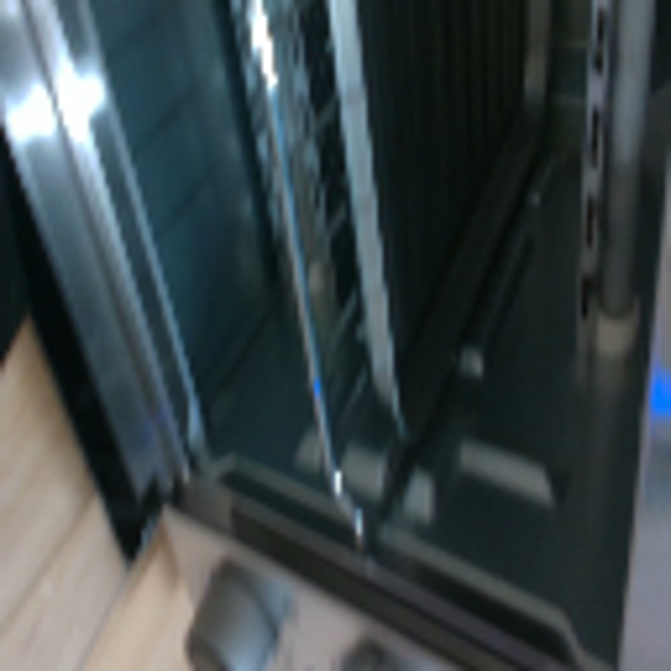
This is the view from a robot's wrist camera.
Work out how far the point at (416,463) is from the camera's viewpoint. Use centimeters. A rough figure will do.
24

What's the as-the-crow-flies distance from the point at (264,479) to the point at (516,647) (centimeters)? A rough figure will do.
10

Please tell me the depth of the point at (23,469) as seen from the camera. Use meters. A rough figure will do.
0.23

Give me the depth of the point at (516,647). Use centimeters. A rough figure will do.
19

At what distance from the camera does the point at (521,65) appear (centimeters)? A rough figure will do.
34

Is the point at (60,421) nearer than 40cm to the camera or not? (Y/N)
Y

